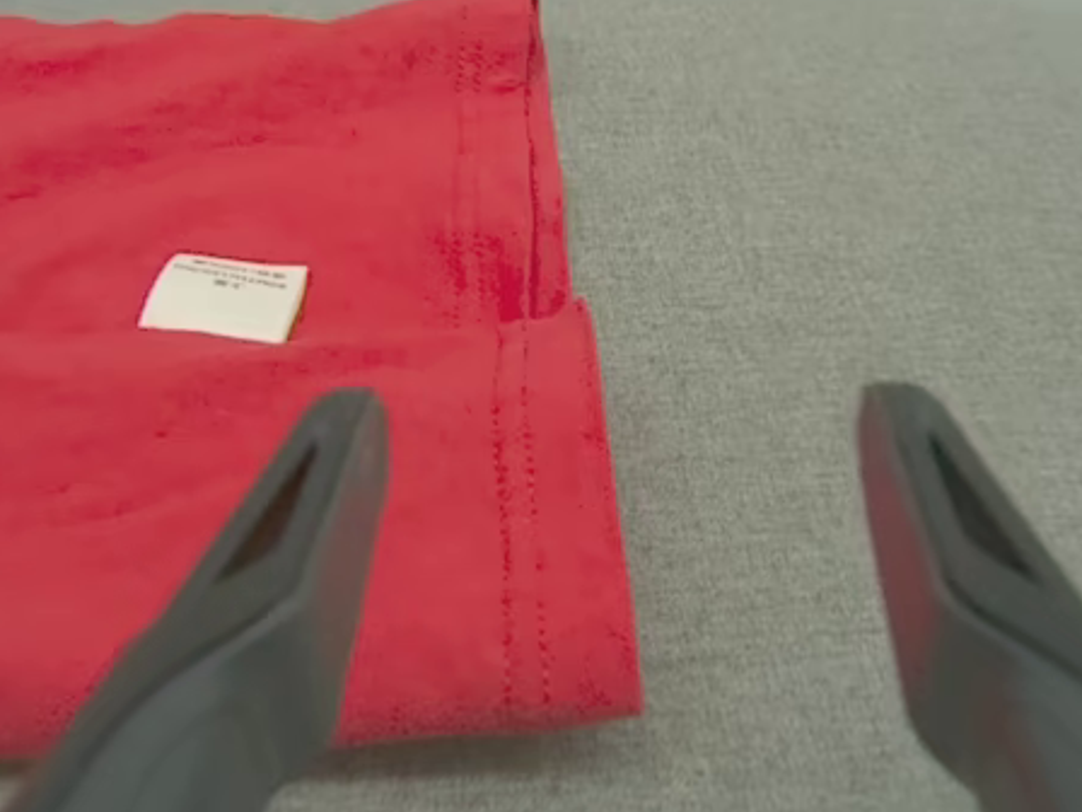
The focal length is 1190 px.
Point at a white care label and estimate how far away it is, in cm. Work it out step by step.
Location: (218, 296)
Edges: (149, 289), (300, 306)
Span in pixels = √((300 − 149)² + (306 − 289)²) = 152 px
True span ≈ 3.0 cm
Distance from the camera = focal length × true span ÷ span in pixels = 1190 × 3.0 ÷ 152 = 23.5 cm
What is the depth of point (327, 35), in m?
0.309
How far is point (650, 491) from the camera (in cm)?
21.4
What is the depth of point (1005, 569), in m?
0.087
